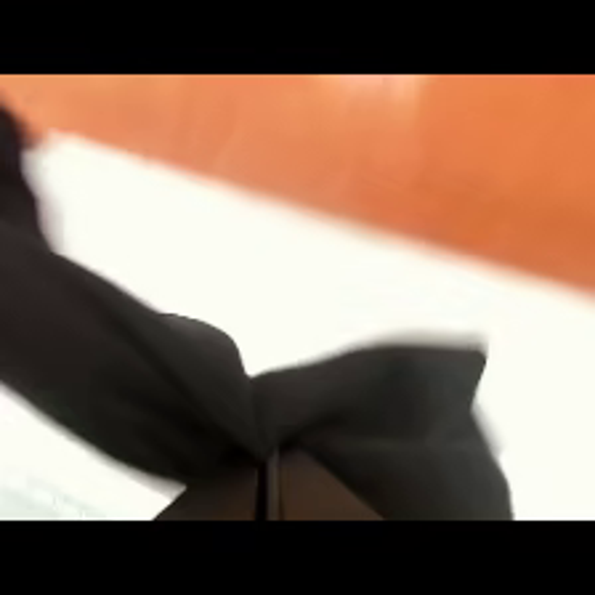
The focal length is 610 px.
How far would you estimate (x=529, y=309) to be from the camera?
24.35 inches

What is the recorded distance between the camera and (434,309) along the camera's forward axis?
635 mm

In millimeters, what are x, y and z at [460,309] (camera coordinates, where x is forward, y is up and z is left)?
(631, 22, -210)

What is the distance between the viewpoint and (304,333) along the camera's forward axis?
2.116 feet

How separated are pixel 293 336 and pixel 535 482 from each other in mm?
267

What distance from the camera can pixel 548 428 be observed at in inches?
22.43

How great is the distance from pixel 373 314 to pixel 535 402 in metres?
0.177

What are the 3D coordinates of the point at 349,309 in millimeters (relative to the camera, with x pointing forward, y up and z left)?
(649, 23, -97)

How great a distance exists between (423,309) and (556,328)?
129 millimetres

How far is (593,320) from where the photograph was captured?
23.72 inches

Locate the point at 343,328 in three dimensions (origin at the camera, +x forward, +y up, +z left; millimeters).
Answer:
(642, 3, -90)

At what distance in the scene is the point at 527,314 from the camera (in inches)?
24.29

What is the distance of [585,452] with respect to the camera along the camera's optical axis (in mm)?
556

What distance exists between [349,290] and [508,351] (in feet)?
0.564

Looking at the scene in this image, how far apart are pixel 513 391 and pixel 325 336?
0.191 m

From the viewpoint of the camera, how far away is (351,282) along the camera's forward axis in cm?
66.2

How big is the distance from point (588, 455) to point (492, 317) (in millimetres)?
156

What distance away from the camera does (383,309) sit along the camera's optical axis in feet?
2.112
